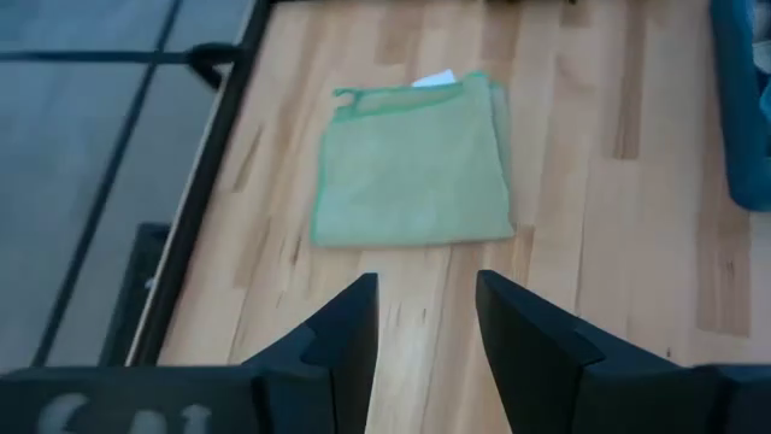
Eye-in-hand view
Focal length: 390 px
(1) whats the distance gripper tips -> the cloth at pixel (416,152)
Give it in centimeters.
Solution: 35.2 cm
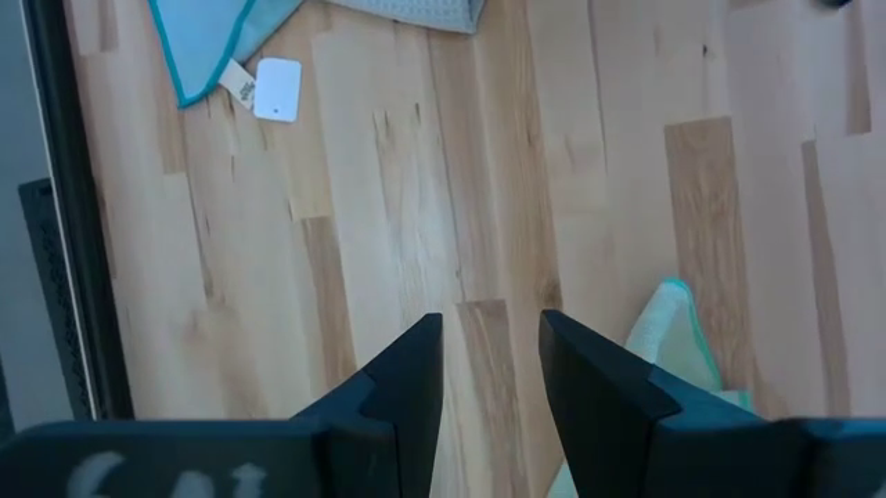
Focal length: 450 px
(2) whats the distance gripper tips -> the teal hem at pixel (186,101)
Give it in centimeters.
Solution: 39.1 cm
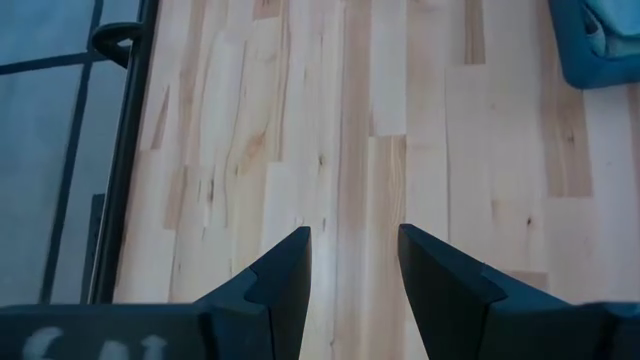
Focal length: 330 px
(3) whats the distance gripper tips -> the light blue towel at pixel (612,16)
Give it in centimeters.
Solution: 34.0 cm
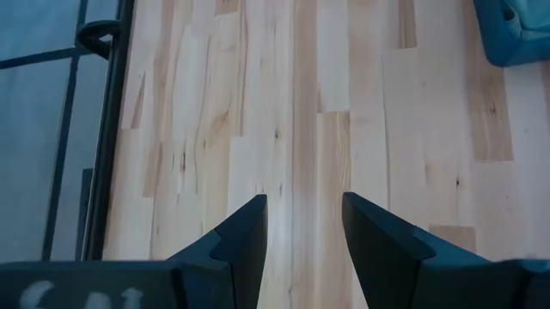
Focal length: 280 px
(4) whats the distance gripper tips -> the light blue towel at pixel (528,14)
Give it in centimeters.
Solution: 33.9 cm
